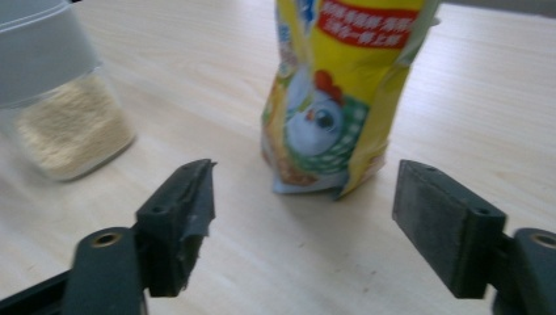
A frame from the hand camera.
Ranking the spot at pixel (39, 180) and the spot at pixel (367, 284) by distance from the camera, which comes out farther?
the spot at pixel (39, 180)
Depth check: which is nearer the camera, the spot at pixel (400, 214) or the spot at pixel (395, 229)?
the spot at pixel (400, 214)
Estimate the real-world distance between the spot at pixel (240, 160) and the spot at pixel (400, 214).
about 13.9 centimeters
From where this photo was taken, how far away is the spot at pixel (240, 160)?
about 21.5 centimeters
What's the depth of the spot at pixel (87, 193) in this frame?
about 20.1 centimeters
Depth estimate for the spot at pixel (268, 169), please.
about 20.8 centimeters
distance the spot at pixel (367, 284) and the spot at pixel (268, 169)
about 9.8 centimeters
